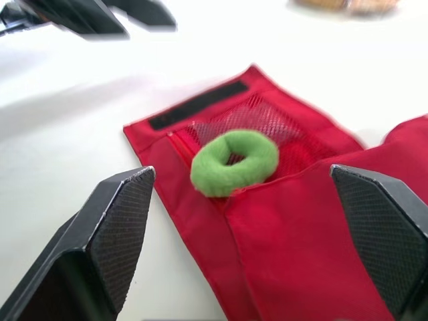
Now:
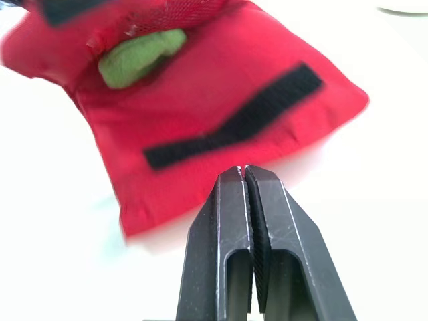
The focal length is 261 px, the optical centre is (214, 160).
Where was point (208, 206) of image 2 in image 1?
on the gripper
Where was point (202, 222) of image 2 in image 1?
on the gripper
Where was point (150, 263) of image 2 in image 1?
out of view
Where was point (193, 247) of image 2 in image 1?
on the gripper
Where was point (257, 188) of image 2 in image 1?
on the gripper
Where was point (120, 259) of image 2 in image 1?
out of view
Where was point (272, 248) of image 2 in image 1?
on the gripper
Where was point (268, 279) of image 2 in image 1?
on the gripper
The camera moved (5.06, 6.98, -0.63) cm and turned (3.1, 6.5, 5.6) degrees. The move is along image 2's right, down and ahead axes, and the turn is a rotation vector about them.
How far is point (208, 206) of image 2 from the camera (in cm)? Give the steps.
Match in image 1: it moves with the camera, so can't triangulate
Depth ≈ 7.2 cm
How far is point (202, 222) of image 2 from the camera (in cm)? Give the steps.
Match in image 1: it moves with the camera, so can't triangulate
Depth ≈ 6.8 cm
